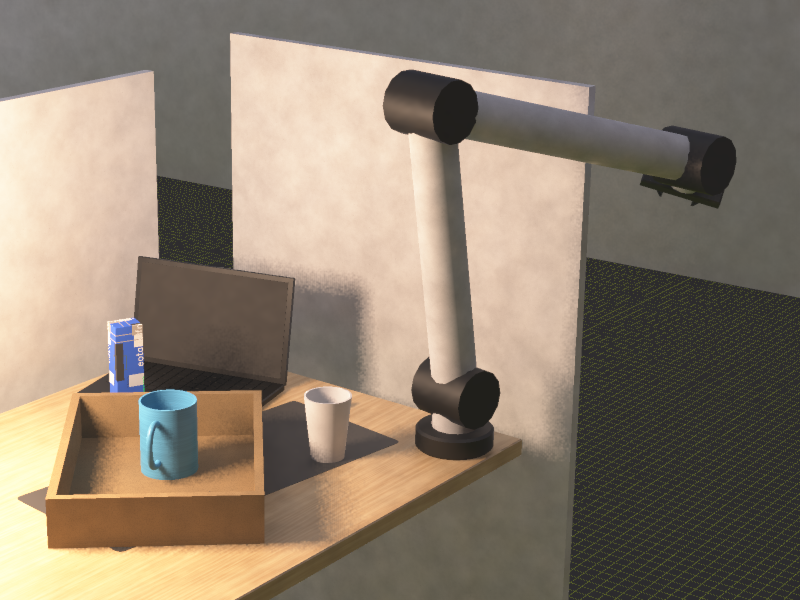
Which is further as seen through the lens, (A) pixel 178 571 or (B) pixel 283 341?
(B) pixel 283 341

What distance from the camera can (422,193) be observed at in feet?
8.433

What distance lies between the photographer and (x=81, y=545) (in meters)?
2.399

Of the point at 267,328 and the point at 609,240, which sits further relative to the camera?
the point at 609,240

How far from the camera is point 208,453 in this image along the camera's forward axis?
2.712 m

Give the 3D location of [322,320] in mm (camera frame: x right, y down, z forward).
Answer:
(-143, 38, 3186)

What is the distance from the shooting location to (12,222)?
290.7 centimetres

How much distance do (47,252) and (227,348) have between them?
35.2 centimetres

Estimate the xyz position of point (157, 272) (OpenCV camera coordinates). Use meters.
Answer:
(-0.428, -0.049, 3.048)

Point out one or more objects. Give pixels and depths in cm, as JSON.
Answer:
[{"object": "box", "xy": [126, 355], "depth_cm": 276.3}, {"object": "laptop", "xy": [211, 328], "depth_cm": 301.9}]

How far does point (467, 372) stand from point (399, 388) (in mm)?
440

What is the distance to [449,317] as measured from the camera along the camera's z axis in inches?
104.10

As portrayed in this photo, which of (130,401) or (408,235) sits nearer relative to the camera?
(130,401)

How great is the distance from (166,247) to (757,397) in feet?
7.645

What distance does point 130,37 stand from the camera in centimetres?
712.3

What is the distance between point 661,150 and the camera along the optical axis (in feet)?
8.898

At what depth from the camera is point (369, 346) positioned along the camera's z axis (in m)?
3.133

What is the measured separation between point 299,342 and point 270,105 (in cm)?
44.7
